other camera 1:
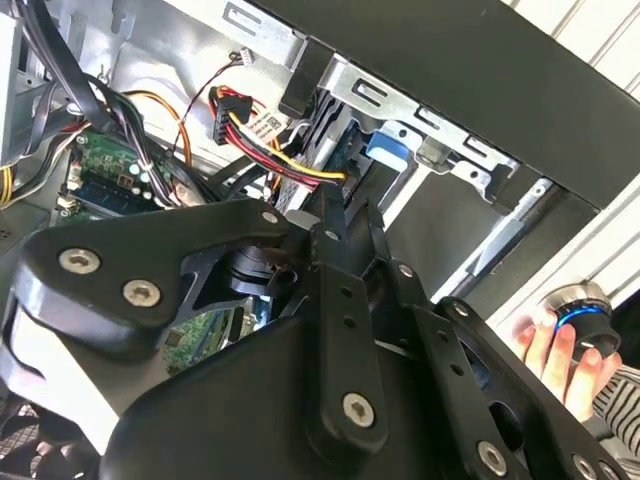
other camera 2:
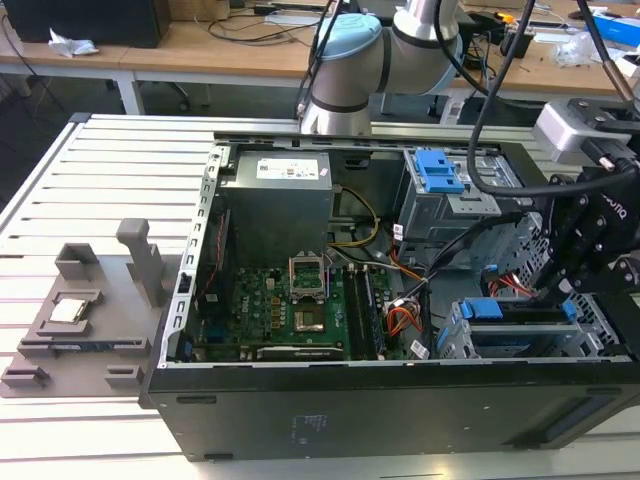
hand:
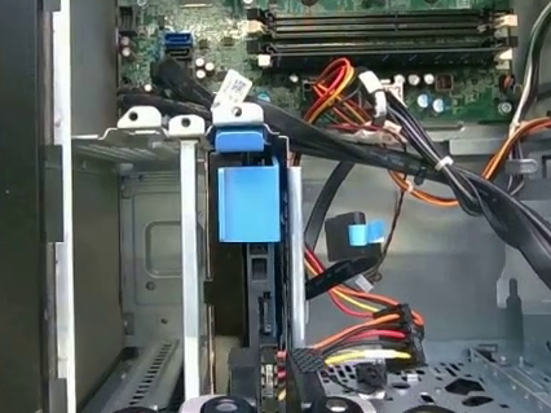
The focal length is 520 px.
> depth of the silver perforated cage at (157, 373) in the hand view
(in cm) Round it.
About 26 cm
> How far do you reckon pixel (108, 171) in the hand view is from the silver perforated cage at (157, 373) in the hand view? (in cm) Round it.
About 12 cm
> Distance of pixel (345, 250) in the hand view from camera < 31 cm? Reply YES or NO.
YES
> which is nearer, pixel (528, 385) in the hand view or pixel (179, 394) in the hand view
Pixel (179, 394) in the hand view
